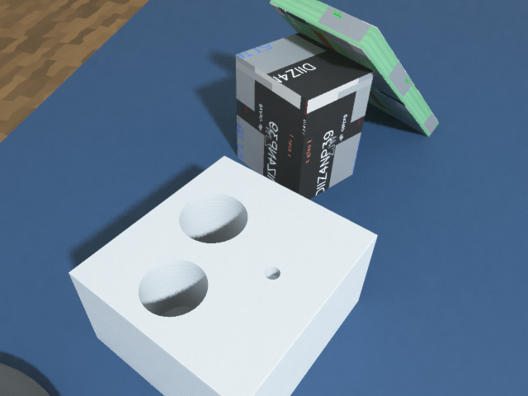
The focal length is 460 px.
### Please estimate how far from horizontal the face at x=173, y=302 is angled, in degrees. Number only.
90

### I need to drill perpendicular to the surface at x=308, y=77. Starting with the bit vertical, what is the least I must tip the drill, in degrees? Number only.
0

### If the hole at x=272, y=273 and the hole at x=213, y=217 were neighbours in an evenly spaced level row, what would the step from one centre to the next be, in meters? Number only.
0.05

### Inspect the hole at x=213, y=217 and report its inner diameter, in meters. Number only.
0.04

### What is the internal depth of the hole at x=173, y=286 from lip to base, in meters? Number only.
0.05

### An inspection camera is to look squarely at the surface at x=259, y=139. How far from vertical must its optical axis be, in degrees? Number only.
90

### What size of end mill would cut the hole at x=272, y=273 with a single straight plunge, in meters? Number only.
0.01

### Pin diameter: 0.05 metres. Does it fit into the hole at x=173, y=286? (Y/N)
N.

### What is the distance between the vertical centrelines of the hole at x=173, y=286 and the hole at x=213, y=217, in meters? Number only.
0.05

